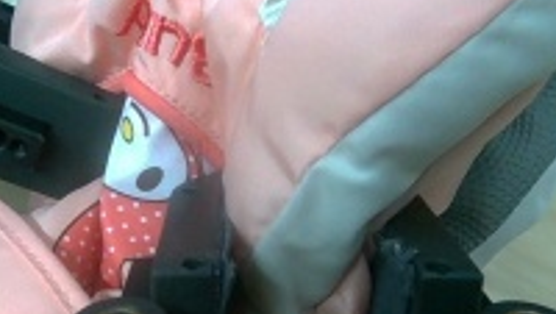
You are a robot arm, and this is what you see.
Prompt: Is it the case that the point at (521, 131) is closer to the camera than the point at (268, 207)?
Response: No.

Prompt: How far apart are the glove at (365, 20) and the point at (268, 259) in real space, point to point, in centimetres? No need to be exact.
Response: Approximately 3 centimeters.

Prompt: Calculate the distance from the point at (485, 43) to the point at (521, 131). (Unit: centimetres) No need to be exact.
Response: Approximately 4 centimeters.

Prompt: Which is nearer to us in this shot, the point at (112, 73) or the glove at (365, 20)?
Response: The glove at (365, 20).

